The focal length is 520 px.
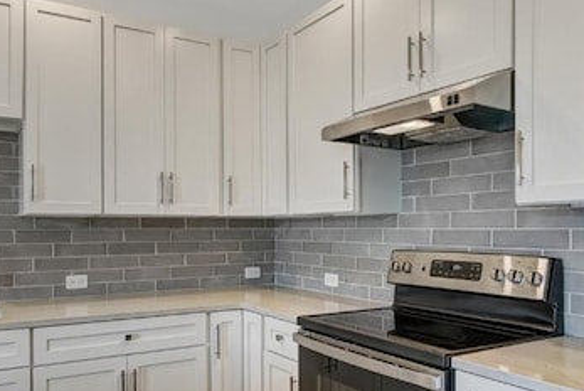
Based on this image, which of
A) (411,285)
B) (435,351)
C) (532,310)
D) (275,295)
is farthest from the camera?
(275,295)

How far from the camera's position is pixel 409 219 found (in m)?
2.65

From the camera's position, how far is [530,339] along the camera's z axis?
6.21 feet

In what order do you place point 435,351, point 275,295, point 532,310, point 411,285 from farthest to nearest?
point 275,295, point 411,285, point 532,310, point 435,351

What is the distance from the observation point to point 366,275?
9.41ft

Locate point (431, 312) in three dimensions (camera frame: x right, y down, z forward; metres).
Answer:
(0.62, 0.53, 2.39)

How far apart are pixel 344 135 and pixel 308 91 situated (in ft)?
1.98

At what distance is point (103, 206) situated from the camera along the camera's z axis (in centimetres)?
265

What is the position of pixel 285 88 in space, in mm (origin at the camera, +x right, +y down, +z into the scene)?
(-52, -599, 2983)

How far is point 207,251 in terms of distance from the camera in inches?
131

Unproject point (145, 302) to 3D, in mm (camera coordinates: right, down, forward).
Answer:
(-793, 576, 2697)

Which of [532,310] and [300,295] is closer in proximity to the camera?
[532,310]

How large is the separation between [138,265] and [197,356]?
749mm

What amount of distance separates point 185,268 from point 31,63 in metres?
1.48

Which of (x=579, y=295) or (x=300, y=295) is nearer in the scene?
(x=579, y=295)

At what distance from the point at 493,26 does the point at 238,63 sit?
160 cm

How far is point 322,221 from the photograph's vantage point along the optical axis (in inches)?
127

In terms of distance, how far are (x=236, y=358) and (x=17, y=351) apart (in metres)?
1.09

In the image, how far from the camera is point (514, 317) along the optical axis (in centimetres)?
209

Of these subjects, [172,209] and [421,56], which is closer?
[421,56]

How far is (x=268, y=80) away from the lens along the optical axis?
3135 mm

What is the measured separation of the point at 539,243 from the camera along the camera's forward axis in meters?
2.09

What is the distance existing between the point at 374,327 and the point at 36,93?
1.95 metres
